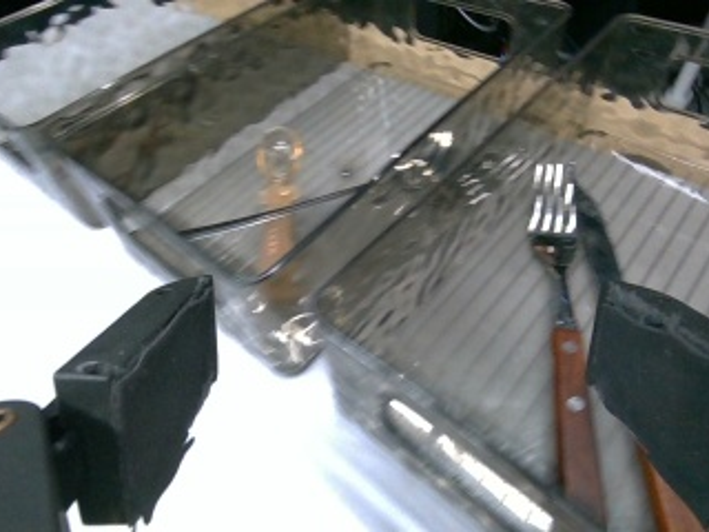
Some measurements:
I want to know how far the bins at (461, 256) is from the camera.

25.8cm.

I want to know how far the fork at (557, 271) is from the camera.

25.1cm.

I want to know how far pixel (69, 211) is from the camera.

31.4cm.

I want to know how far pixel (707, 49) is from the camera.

25.6cm.

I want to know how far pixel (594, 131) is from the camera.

31.4cm.

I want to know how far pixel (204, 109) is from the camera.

30.5cm.

